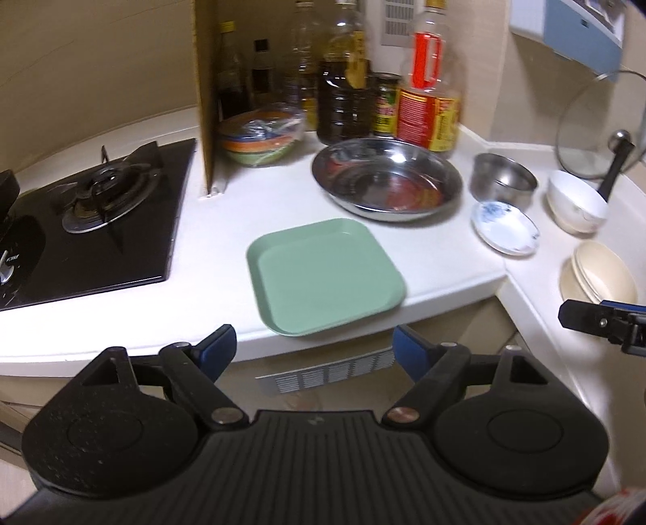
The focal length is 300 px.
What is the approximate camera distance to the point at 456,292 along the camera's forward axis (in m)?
0.295

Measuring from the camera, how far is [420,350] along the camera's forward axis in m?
0.107

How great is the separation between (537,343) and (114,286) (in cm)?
49.3

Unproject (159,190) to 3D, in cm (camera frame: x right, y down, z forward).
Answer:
(-25.8, -10.7, 44.5)

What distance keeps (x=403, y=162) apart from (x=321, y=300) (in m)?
0.293

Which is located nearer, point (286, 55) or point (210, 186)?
point (210, 186)

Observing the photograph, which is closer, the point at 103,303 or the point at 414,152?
the point at 103,303

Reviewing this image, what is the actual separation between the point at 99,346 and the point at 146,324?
0.209ft

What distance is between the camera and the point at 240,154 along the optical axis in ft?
1.488

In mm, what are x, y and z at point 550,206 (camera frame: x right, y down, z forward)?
(372, -77, 366)

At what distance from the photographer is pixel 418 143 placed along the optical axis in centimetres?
47.2

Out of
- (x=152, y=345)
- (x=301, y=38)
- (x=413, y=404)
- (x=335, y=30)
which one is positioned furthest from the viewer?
(x=301, y=38)

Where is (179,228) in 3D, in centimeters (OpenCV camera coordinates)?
(-18.6, -3.7, 38.2)

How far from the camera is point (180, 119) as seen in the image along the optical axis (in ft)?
2.035

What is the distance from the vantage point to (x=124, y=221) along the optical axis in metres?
0.392

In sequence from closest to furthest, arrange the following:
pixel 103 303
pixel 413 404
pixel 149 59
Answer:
pixel 413 404 → pixel 103 303 → pixel 149 59

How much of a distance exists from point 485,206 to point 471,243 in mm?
72

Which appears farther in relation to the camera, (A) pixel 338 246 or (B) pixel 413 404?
(A) pixel 338 246

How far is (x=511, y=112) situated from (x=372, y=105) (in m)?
0.260

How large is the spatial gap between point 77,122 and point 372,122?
0.753m

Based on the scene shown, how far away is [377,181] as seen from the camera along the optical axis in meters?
0.430

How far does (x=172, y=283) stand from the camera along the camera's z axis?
31.4 cm

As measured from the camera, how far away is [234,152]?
0.455m
